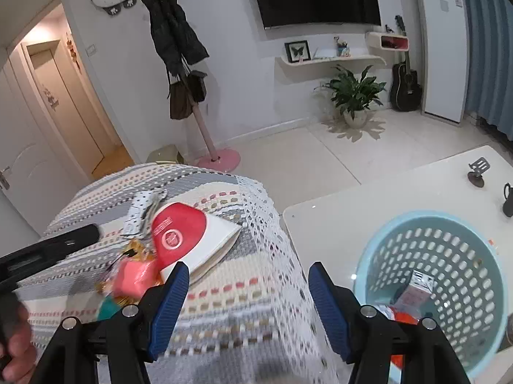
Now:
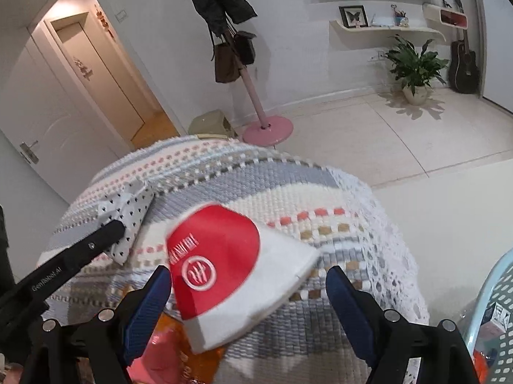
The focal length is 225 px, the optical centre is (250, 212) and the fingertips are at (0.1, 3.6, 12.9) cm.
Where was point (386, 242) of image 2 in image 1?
[260, 206]
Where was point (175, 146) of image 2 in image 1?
[140, 169]
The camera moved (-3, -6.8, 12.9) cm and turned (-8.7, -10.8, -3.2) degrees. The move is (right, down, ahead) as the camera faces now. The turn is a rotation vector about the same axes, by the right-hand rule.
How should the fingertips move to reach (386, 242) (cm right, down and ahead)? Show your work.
Same point in image 1: (260, 206)
Lens distortion: too large to triangulate
Depth by eye ~ 13.5 cm
Right of the camera ~ 9.4 cm
Down from the camera ~ 2.0 cm
From the fingertips = (right, down, depth) - fingertips = (9.4, 2.0, 13.5) - (0.1, 3.6, 12.9) = (9.3, -1.6, 0.6) cm
Between the fingers? no
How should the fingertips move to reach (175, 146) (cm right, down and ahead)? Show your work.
Same point in image 1: (140, 169)
Lens distortion: too large to triangulate
Depth by eye ~ 28.7 cm
Right of the camera ~ -10.4 cm
Down from the camera ~ -9.1 cm
From the fingertips = (right, down, depth) - fingertips = (-10.4, -9.1, 28.7) - (0.1, 3.6, 12.9) = (-10.5, -12.7, 15.8) cm
Between the fingers? no
